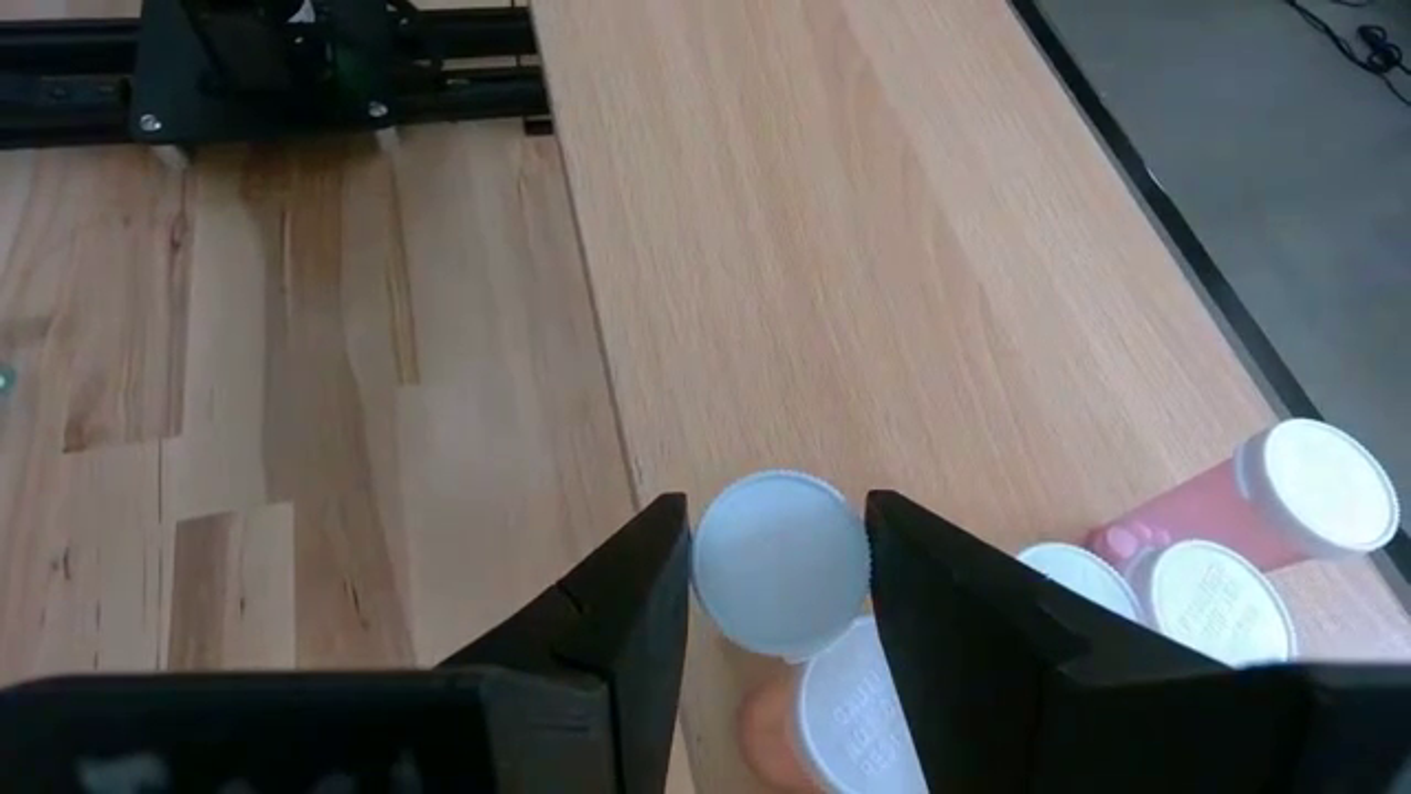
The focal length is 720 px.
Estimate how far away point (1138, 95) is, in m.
1.95
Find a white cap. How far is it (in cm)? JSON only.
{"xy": [781, 559], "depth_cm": 10.8}
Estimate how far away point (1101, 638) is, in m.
0.06
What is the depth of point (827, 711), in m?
0.11
